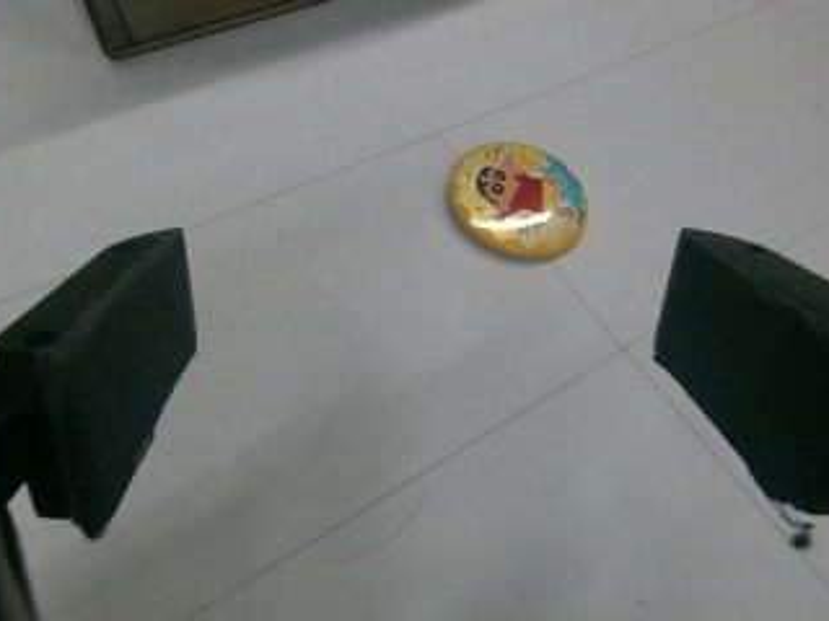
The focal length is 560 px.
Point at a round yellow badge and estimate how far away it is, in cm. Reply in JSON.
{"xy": [519, 203], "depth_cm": 16.6}
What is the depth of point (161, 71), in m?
0.192
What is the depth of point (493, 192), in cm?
16.7
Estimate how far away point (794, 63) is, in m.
0.222
